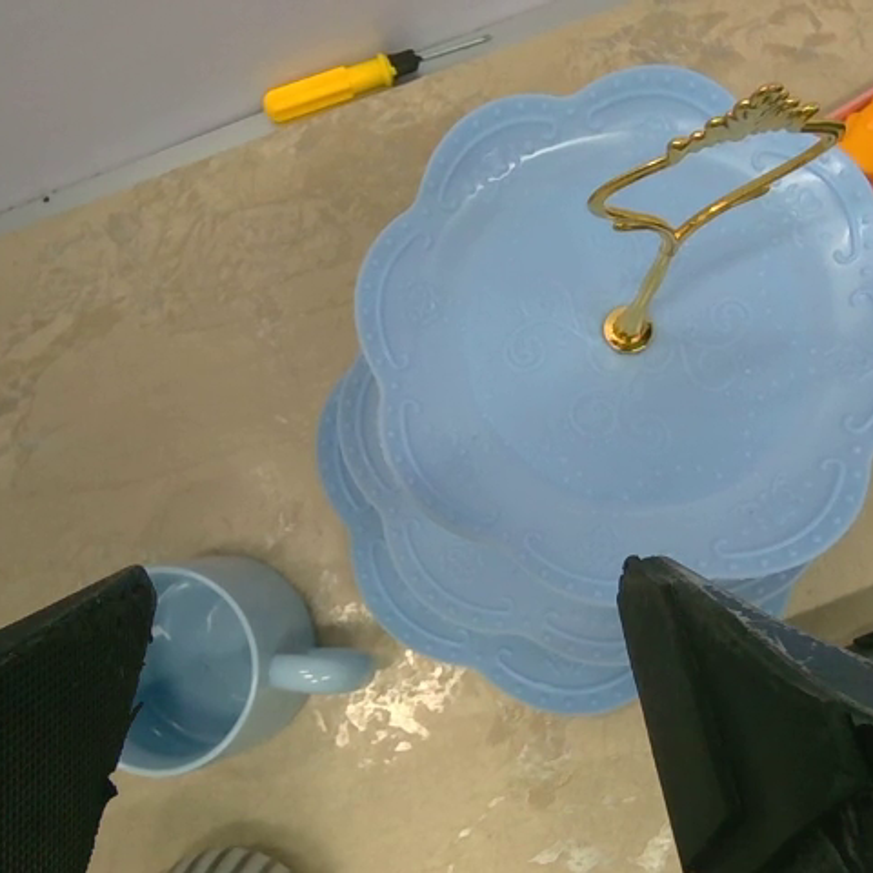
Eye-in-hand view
- If this image were spun half a turn, would the gripper appear left of the mug at (210, 681)?
- yes
- To move the mug at (210, 681) onto the spot of the yellow screwdriver at (344, 82) by the shortest path, which way does it go in the image, right or left?
- right
- Reading the camera's view from left to right, is the gripper reached before the yellow screwdriver at (344, 82)?
- no
- Which is nearer to bumping into the bottom border of the picture: the mug at (210, 681) or the yellow screwdriver at (344, 82)?
- the mug
